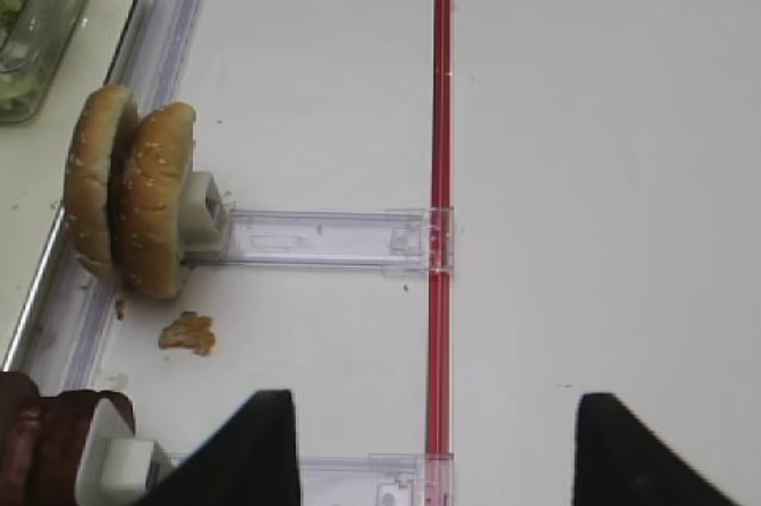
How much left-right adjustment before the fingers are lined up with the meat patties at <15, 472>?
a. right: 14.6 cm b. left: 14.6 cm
b. left: 14.6 cm
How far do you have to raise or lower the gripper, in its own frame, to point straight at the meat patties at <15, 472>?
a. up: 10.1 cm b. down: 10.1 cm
b. down: 10.1 cm
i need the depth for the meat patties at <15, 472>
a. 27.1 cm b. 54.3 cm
a. 27.1 cm
